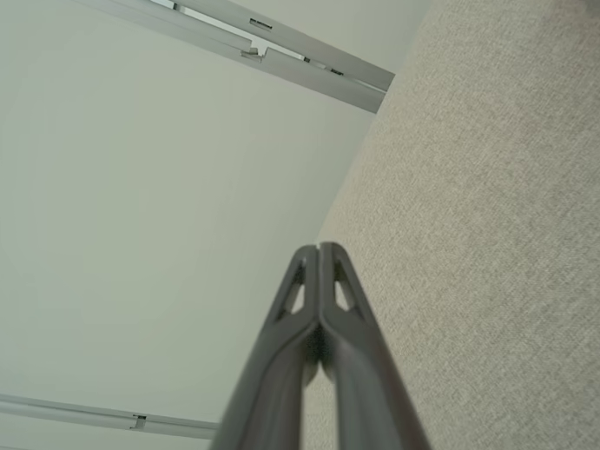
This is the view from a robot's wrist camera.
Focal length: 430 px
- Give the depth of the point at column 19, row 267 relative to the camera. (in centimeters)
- I'd estimate 82.9 centimeters.
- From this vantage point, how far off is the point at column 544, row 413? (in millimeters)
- 167 millimeters.
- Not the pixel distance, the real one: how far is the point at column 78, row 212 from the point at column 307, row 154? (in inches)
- My estimate is 17.1 inches.
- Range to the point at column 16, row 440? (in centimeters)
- Depth: 108.5 centimeters.
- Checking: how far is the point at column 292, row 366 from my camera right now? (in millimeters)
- Roughly 72 millimeters from the viewpoint.
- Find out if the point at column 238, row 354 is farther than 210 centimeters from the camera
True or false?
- false
